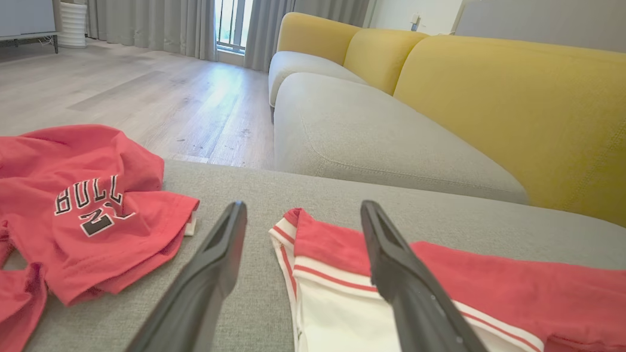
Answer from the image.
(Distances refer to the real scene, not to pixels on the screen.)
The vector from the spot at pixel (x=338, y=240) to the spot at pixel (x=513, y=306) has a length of five inches.
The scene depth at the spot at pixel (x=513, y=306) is eight inches.
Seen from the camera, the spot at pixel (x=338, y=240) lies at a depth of nine inches.
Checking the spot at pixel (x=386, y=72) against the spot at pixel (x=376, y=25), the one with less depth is the spot at pixel (x=386, y=72).
